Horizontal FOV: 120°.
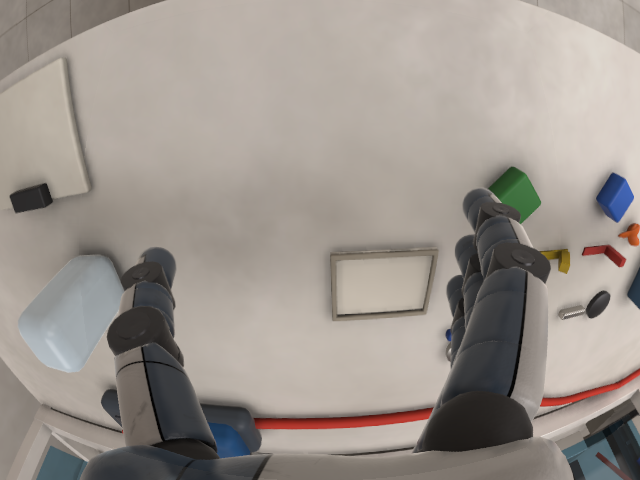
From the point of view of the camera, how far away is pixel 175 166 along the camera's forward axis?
0.279 meters

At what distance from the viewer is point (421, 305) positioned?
363mm

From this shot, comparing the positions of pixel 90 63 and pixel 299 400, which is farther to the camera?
pixel 299 400

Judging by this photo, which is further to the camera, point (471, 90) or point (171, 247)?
point (171, 247)

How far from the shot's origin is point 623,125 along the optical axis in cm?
24.0

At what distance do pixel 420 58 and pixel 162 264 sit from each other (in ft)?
0.849

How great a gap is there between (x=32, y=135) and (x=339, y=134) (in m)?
0.363

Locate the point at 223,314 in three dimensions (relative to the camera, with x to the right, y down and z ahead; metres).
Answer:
(-0.125, 0.097, 0.376)

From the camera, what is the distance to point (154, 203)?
29.8 centimetres

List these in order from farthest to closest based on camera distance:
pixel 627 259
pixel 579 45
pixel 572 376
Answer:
pixel 572 376, pixel 627 259, pixel 579 45

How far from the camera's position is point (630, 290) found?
0.372 m

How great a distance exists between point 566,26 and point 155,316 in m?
0.420

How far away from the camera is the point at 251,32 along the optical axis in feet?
0.720

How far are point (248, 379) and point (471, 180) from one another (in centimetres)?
42.6

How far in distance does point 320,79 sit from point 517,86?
0.651 feet

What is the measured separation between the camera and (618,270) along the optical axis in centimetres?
35.8

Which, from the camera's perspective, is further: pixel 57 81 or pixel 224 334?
pixel 224 334

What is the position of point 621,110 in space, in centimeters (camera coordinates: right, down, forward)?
(38.8, -16.7, 23.1)

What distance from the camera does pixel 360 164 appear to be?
0.282 m

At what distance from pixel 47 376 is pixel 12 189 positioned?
1.890 feet

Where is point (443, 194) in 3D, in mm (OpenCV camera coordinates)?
(127, -47, 297)

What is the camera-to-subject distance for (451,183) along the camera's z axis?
29.1 cm

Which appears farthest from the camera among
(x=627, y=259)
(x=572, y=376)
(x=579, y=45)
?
(x=572, y=376)
